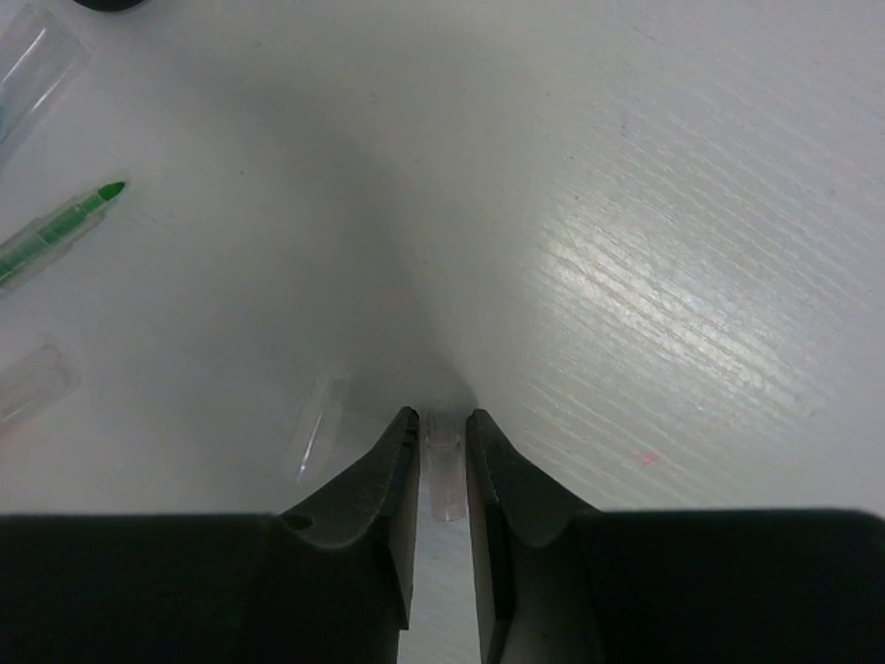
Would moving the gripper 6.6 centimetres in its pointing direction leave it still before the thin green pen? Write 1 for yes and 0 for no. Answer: 0
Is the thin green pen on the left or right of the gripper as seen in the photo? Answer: Left.
